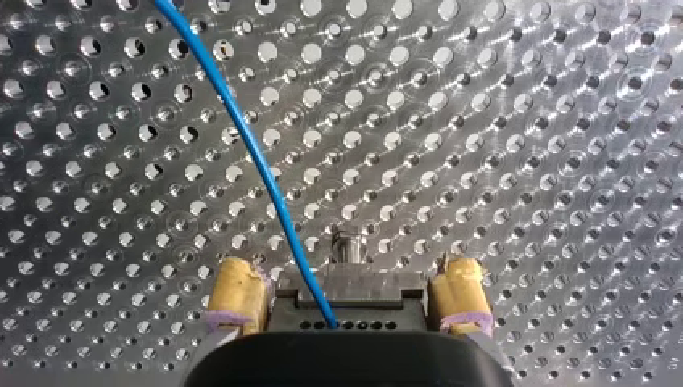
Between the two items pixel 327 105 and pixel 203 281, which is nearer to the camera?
pixel 327 105

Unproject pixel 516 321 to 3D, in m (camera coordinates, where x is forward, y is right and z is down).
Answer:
(0.287, 0.102, 0.067)

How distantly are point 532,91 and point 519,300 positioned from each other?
0.121 meters

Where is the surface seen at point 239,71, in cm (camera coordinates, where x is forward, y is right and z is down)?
(22.4, -4.8, -6.2)

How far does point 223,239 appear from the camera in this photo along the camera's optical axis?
262 mm

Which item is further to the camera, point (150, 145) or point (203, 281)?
point (203, 281)

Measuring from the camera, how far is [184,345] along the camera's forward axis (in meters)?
0.295

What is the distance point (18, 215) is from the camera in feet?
0.842

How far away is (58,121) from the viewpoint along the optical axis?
235mm

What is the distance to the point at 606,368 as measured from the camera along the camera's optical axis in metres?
0.303

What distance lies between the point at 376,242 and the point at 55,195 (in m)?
0.169

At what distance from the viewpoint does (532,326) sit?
289mm

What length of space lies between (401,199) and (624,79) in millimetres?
116

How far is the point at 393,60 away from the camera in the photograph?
8.72 inches

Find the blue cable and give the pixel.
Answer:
(266, 176)

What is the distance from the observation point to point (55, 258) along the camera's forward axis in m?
0.269

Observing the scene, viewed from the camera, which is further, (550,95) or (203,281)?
(203,281)
